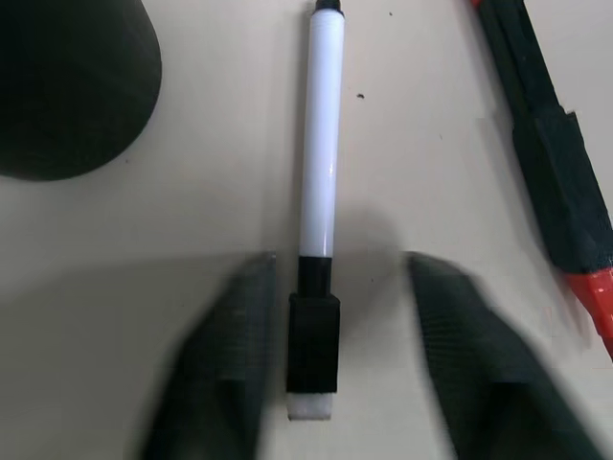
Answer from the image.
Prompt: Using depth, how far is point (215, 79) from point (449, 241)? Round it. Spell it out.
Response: Eight centimetres

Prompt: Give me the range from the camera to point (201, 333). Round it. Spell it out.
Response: Seven centimetres

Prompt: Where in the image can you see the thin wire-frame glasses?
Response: No thin wire-frame glasses visible

